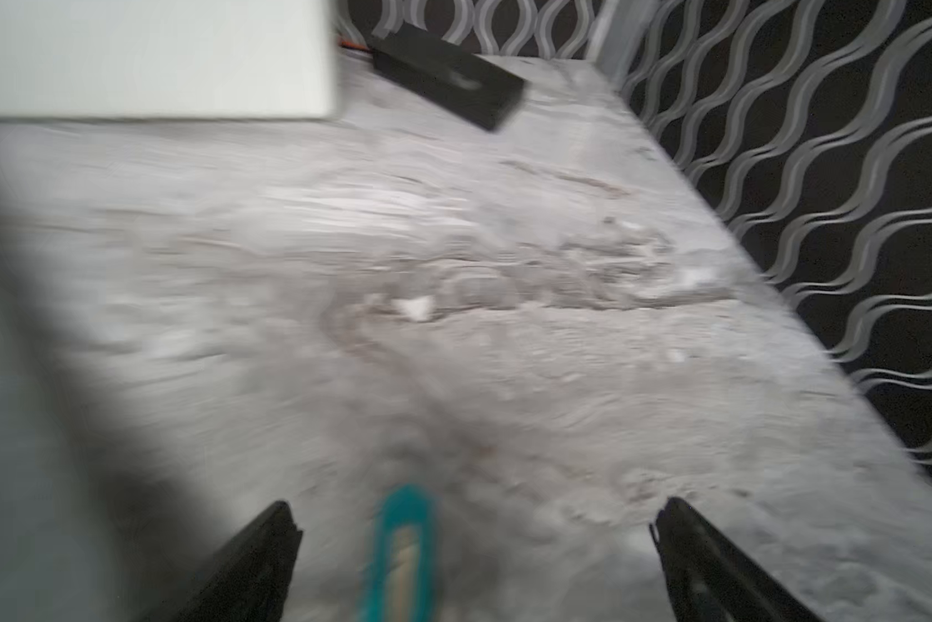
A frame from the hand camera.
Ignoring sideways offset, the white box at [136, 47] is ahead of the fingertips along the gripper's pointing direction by 216 mm.
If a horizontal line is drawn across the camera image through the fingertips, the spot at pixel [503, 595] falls below it.
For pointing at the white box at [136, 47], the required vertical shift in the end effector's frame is up.
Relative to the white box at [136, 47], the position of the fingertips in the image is lower.
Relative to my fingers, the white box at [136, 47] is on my left.
